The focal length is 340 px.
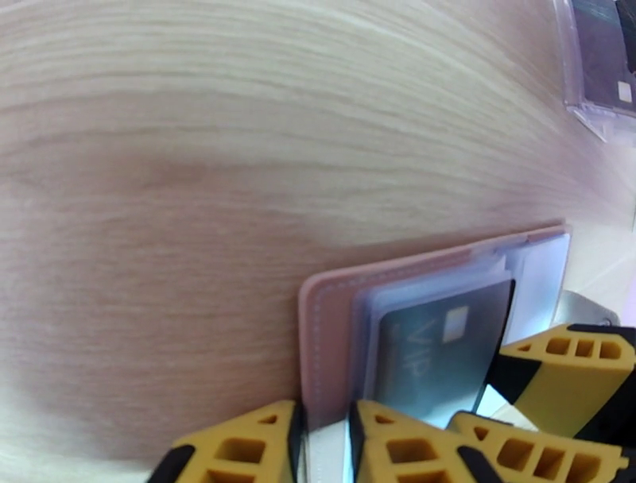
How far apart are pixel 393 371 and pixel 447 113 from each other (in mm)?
77

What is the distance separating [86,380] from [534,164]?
0.567 feet

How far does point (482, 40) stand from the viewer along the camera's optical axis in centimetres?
8.7

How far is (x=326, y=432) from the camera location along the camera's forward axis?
9.4 cm

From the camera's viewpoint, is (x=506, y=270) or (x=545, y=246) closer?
(x=506, y=270)

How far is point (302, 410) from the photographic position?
0.291 feet

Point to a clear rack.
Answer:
(596, 72)

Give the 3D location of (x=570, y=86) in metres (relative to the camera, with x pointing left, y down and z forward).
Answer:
(-0.131, -0.084, 0.117)

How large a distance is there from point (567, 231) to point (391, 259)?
130mm

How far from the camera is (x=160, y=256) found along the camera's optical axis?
64 millimetres

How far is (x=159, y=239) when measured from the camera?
0.208ft

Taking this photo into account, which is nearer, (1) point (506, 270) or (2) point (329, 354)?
(2) point (329, 354)

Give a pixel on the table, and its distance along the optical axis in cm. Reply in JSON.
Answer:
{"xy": [199, 159], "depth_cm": 6.3}

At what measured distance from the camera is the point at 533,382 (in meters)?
0.099

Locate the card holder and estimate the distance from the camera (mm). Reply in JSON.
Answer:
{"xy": [327, 317], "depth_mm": 83}

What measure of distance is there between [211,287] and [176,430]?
45 mm

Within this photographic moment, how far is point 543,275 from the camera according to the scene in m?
0.133

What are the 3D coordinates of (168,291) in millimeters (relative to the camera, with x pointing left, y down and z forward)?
(33, 9, 67)

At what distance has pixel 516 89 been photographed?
100mm
